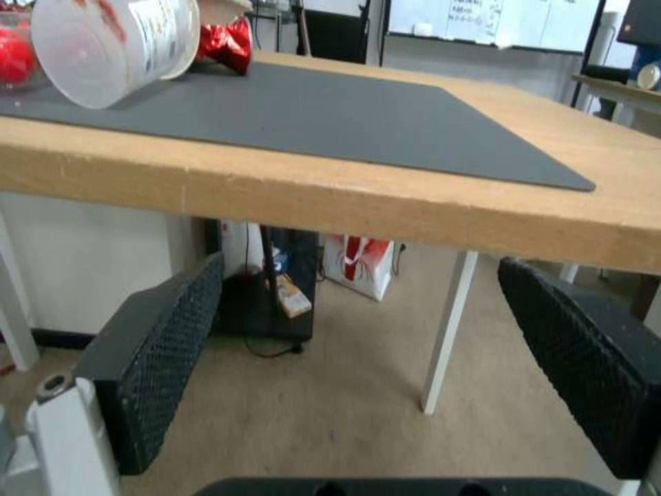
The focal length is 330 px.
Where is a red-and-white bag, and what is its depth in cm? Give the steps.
Position in the image: (361, 264)
Endpoints: (321, 262), (393, 272)
Size in pixels = sqrt((393 - 321)^2 + (272 - 262)^2) = 73 px
Real size ≈ 32.9 cm
Distance = focal length * real size / size in pixels = 330 * 32.9 / 73 = 148.7 cm
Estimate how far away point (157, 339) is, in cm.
7.4
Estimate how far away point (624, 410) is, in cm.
7.3
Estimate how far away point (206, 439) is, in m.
0.892
